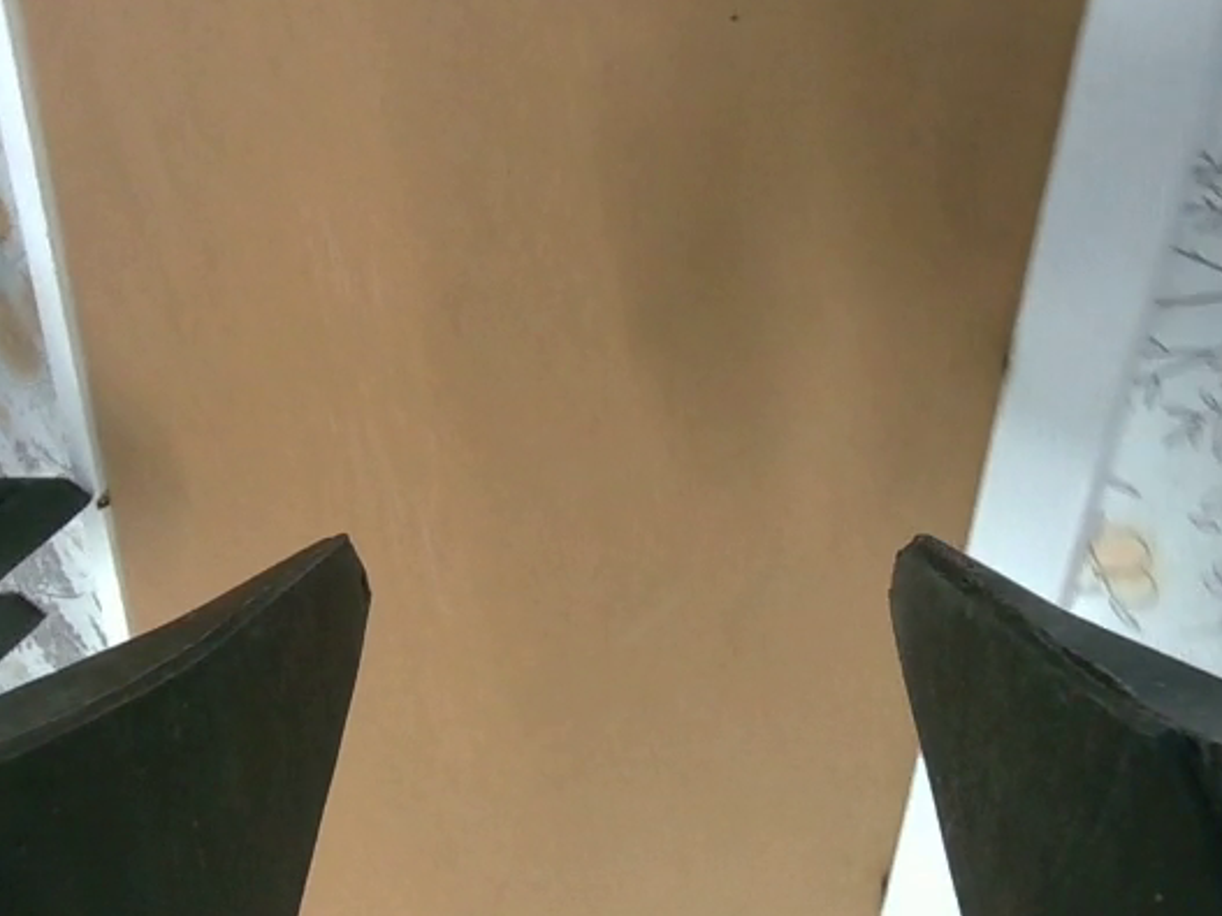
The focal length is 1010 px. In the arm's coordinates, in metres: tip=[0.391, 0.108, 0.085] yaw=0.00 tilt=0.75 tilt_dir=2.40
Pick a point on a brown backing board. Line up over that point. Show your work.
Brown backing board: at (550, 163)
Spot straight below the gripper: (807, 427)
Gap right in the picture ~ -0.061 m
Gap up in the picture ~ 0.046 m
Picture right, in the arm's axes = (cos(yaw), sin(yaw)) = (cos(0.00), sin(0.00)) = (1.000, 0.000)
Picture up, in the arm's axes = (-sin(yaw), cos(yaw)) = (0.000, 1.000)
Move = gap right * picture right + gap up * picture up = -0.061 * (1.000, 0.000) + 0.046 * (0.000, 1.000) = (-0.061, 0.046) m
Goal = tip + move = (0.391, 0.108) + (-0.061, 0.046) = (0.330, 0.154) m
Length of the move = sqrt((-0.061)**2 + 0.046**2) = 0.076 m
Lined up already (within 0.02 m)? 0.076 >= 0.02, so no
